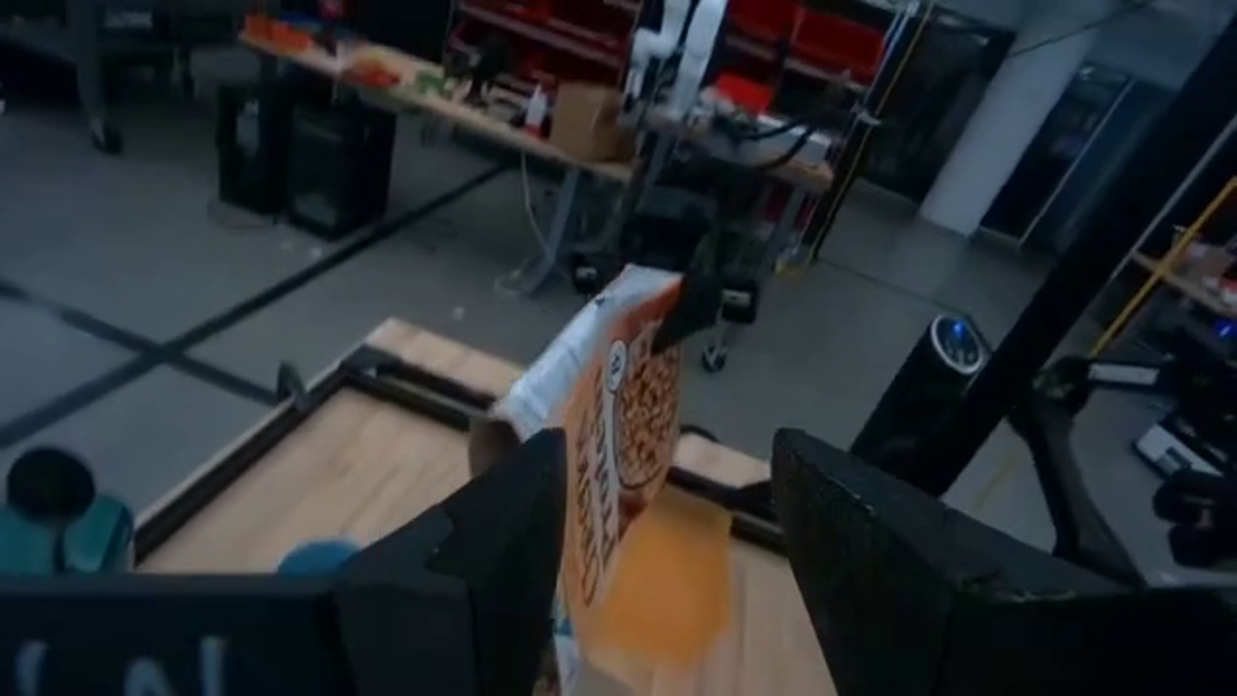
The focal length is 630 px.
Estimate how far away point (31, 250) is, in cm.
228.4
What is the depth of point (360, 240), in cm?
309.4
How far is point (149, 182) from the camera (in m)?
2.948
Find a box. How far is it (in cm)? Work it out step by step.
Pixel: (590, 136)
Endpoints: (591, 86), (591, 161)
Apparent size = 161 - 86 = 75 px
True size ~ 31.3 cm
Depth = focal length * true size / apparent size = 630 * 31.3 / 75 = 262.9 cm
